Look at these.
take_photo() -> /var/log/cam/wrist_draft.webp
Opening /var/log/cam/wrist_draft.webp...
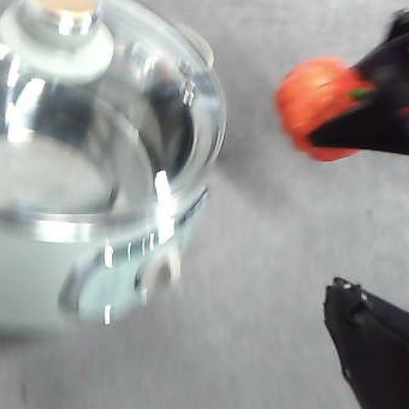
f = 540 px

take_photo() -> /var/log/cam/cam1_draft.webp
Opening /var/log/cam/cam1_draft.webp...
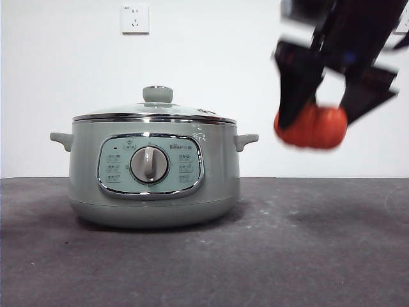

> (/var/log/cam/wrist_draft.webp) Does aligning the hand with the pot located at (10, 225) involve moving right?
No.
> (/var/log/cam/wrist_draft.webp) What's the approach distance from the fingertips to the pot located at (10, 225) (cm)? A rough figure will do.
Roughly 15 cm.
